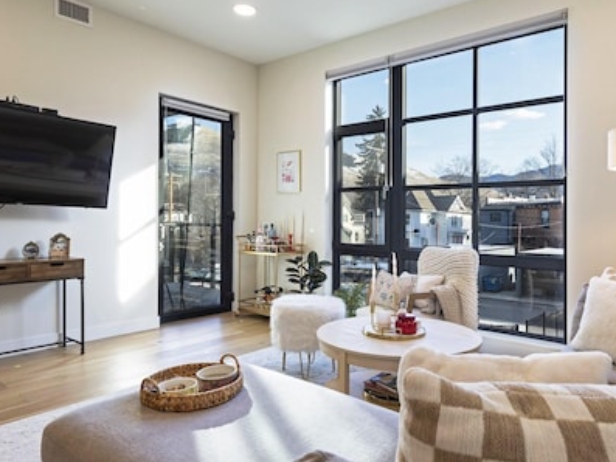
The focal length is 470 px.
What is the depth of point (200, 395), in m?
1.49
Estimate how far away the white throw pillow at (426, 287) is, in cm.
349.5
